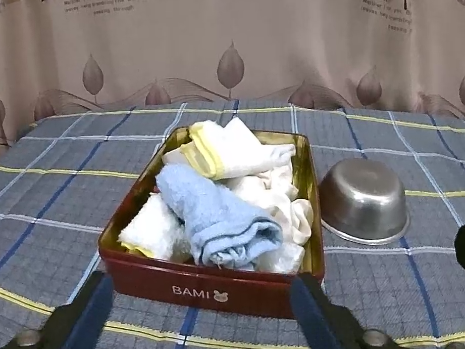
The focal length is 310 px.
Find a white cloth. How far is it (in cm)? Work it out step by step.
Position in the image: (154, 234)
Edges: (136, 215), (187, 256)
Size in pixels = √((187 − 136)² + (256 − 215)²) = 65 px
Actual size ≈ 5.6 cm
Distance = focal length × actual size / size in pixels = 310 × 5.6 / 65 = 26.7 cm
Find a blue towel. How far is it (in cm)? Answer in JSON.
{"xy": [227, 232], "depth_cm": 20.8}
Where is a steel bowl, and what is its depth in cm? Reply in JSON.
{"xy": [362, 195], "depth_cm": 28.9}
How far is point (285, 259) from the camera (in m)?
0.23
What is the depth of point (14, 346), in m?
0.07
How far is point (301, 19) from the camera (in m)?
0.48
